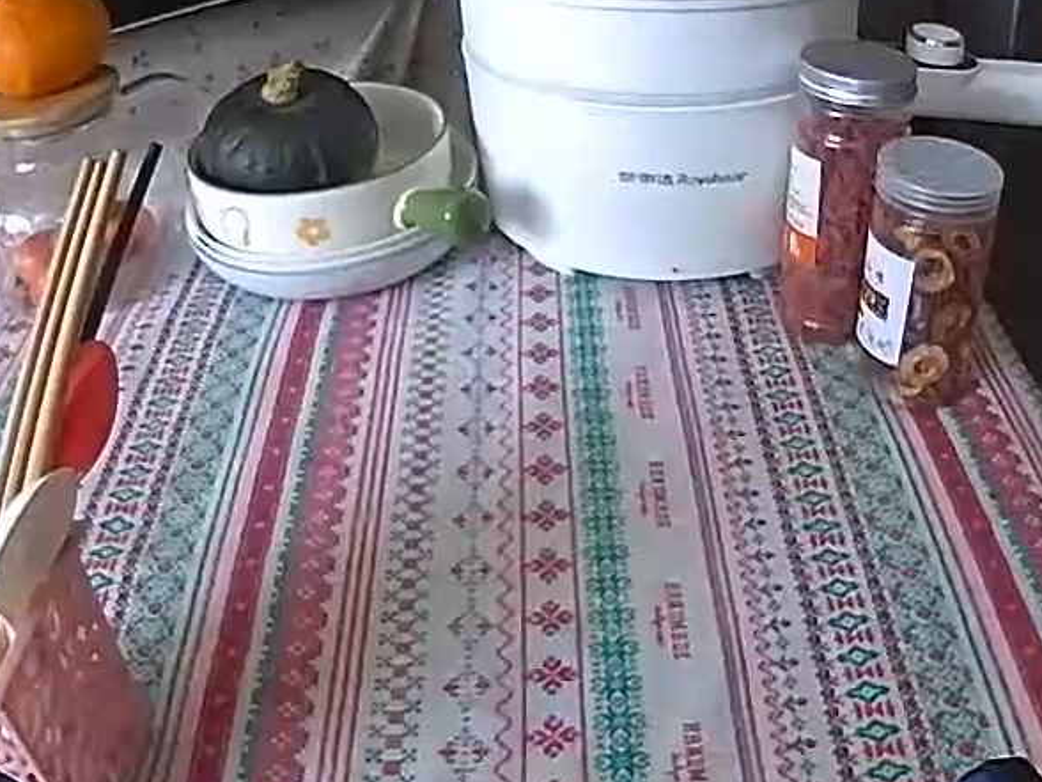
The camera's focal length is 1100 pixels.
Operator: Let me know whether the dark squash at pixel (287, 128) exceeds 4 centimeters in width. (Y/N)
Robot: Y
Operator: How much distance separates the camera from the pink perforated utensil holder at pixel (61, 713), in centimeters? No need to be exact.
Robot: 31
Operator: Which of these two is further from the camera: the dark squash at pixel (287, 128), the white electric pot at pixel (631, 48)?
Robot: dark squash
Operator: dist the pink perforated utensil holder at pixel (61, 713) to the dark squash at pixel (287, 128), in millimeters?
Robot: 352
